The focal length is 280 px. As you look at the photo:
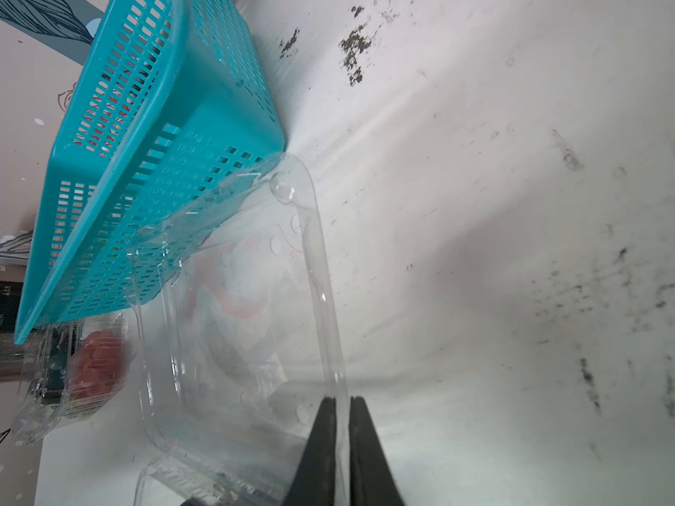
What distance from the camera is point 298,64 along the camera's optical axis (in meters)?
0.253

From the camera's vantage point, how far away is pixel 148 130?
15.1cm

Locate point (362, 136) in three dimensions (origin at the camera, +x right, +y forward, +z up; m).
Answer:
(0.017, 0.192, 0.074)

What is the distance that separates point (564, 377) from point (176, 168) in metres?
0.238

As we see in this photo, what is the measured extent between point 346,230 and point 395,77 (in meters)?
0.098

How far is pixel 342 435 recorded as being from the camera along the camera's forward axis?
14.3 cm

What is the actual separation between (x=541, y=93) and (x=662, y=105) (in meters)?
0.041

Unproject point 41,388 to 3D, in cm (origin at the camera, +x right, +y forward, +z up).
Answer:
(-34.2, 33.5, -14.6)

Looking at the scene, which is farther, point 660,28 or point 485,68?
point 485,68

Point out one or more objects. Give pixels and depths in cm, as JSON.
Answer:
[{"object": "desk", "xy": [553, 262], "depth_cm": 11.7}]

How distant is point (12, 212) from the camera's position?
572 mm

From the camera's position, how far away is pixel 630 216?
10.5 centimetres

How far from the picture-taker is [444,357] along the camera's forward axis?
137 mm

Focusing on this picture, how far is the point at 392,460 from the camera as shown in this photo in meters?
0.144

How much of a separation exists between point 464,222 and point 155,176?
196 mm

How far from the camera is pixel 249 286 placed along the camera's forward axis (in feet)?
0.730

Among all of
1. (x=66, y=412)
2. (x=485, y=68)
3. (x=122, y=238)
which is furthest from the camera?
(x=66, y=412)

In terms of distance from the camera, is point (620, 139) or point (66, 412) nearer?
point (620, 139)
